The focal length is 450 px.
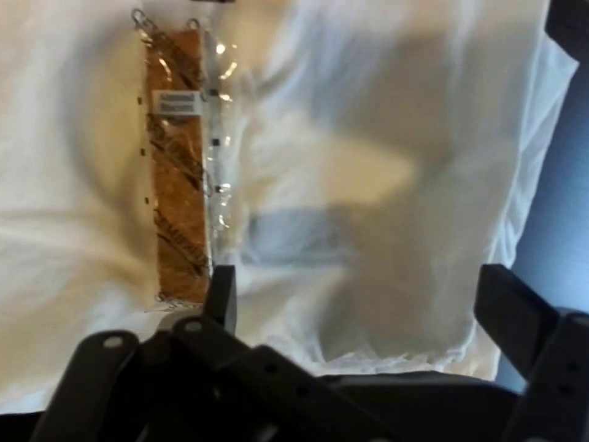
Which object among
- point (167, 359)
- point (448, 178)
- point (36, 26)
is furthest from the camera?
point (448, 178)

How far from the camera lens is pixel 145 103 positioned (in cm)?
19.6

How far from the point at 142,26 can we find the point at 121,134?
1.89 inches

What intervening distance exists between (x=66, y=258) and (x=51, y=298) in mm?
20

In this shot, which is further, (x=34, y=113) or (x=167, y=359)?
(x=34, y=113)

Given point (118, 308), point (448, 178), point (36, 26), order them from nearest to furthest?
1. point (36, 26)
2. point (118, 308)
3. point (448, 178)

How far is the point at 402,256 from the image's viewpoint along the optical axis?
0.265 m

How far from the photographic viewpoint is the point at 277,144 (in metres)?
0.227

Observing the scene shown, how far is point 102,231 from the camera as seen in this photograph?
0.706 feet

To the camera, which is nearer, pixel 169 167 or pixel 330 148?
pixel 169 167

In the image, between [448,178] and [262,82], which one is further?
[448,178]

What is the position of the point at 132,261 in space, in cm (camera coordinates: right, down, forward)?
(-8.0, 2.0, 22.0)

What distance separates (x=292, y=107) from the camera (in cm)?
22.3

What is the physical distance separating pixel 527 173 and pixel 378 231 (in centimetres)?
10.7

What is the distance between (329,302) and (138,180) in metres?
0.126

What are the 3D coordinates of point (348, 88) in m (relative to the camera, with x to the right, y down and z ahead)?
(0.027, -0.068, 0.231)

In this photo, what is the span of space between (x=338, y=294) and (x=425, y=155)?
9.3cm

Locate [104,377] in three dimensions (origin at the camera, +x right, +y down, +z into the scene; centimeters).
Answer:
(-4.0, 3.3, 9.3)

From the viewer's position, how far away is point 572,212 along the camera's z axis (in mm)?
315

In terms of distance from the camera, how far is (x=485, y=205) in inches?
10.38

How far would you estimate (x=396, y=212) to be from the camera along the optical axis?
25.9 centimetres

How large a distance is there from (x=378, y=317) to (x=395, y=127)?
0.361ft

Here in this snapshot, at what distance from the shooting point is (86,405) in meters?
0.085
